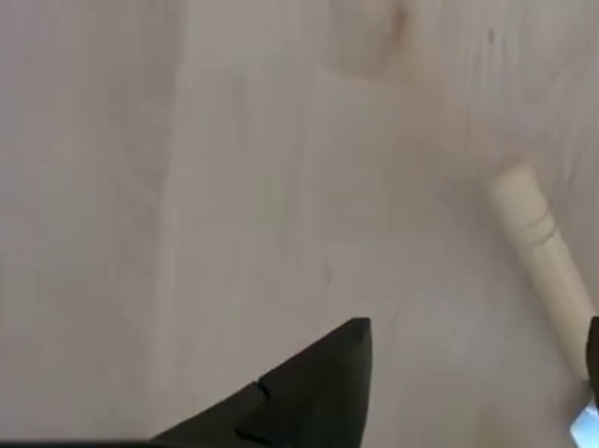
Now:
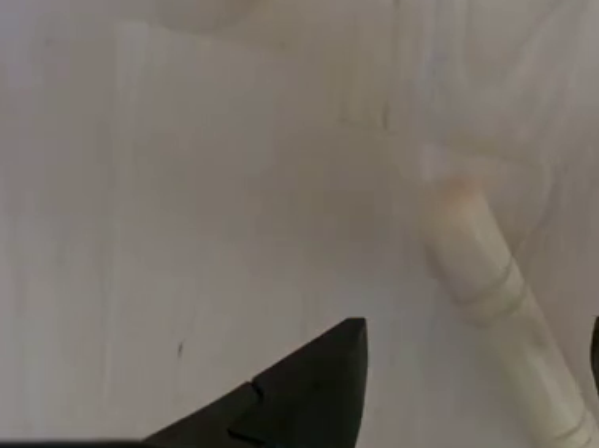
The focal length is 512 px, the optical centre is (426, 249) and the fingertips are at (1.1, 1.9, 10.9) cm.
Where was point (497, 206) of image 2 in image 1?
[538, 175]
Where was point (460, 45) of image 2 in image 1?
[514, 81]
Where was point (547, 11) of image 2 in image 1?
[566, 64]
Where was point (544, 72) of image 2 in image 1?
[564, 99]
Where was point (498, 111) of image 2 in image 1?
[537, 121]
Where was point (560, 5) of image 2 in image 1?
[573, 61]
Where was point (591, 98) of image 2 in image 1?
[593, 118]
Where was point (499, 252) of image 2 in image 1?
[540, 204]
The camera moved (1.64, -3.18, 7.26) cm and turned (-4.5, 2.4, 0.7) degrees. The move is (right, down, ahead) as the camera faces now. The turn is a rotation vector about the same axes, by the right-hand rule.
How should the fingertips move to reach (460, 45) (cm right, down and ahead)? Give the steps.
In image 1: (514, 81)
Lens distortion: small
With the camera's turn undone = (514, 81) rotated by (4.5, -2.4, -0.7) degrees = (492, 35)
Disparity in x = 492 - 460 = 32 px
Pixels from centre = 492 - 426 = 66 px
Depth = (focal length · move right - pixels from centre · move ahead) / disparity = (512 · 1.64 - 66 · 7.26) / 32 = (839.68 - 479.16) / 32 = 360.52 / 32 = 11.3 cm
Right of the camera = (x - centre x) · depth / focal length = (460 - 426) · 11.3 / 512 = 0.8 cm
Down from the camera = (y - centre y) · depth / focal length = (45 - 249) · 11.3 / 512 = -4.5 cm
Offset = (right, down, depth) - fingertips = (0.8, -4.5, 11.3) - (1.1, 1.9, 10.9) = (-0.3, -6.4, 0.4) cm
Between the fingers? no
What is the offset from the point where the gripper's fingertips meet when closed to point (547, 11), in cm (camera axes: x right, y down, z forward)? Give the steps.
In image 1: (566, 64)
Lens distortion: small
With the camera's turn undone = (566, 64) rotated by (4.5, -2.4, -0.7) degrees = (545, 18)
Disparity in y = 18 - 11 = 7 px, too small to triangulate
Estimated depth ≈ 11.3 cm
Right of the camera = (x - centre x) · depth / focal length = (547 - 426) · 11.3 / 512 = 2.7 cm
Down from the camera = (y - centre y) · depth / focal length = (11 - 249) · 11.3 / 512 = -5.3 cm
Offset = (right, down, depth) - fingertips = (2.7, -5.3, 11.3) - (1.1, 1.9, 10.9) = (1.6, -7.2, 0.4) cm
Between the fingers? no
